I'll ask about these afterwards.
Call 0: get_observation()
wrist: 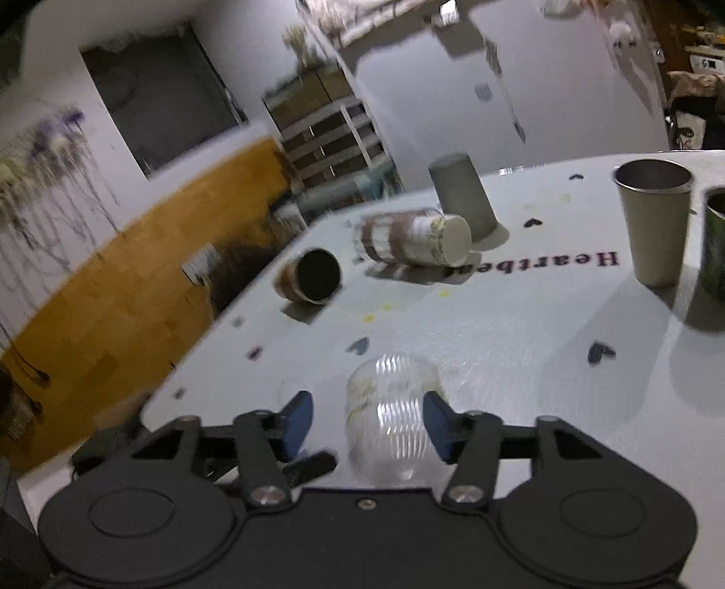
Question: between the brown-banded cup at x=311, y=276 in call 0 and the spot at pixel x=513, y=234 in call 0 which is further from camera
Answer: brown-banded cup at x=311, y=276 in call 0

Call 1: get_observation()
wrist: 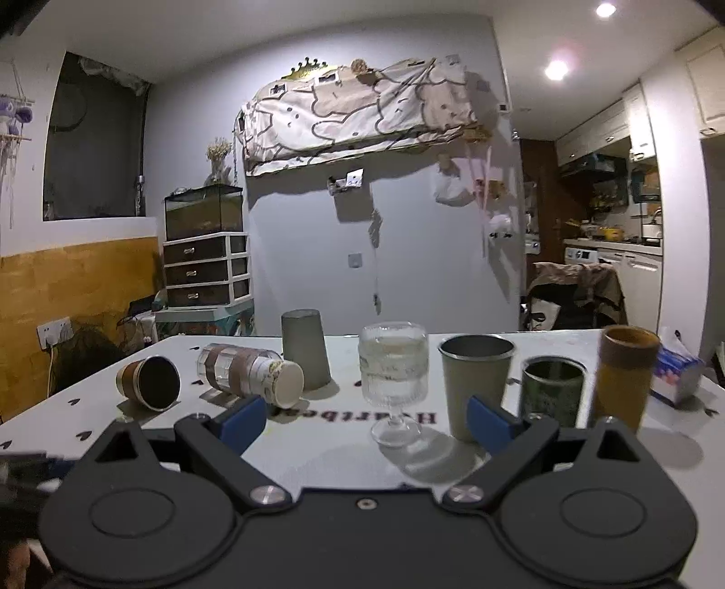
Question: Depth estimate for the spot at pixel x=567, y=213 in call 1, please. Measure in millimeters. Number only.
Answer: 2959

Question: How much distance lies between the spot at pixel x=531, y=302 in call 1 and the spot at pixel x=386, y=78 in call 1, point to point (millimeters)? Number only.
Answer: 1096

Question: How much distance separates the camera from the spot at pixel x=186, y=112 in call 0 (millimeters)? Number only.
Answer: 1211

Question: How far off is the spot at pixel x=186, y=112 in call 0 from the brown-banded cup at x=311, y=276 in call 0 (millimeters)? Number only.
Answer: 1377

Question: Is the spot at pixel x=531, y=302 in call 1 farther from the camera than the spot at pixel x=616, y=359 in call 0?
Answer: Yep

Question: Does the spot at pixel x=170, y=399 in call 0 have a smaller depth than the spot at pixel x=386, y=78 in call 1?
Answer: Yep

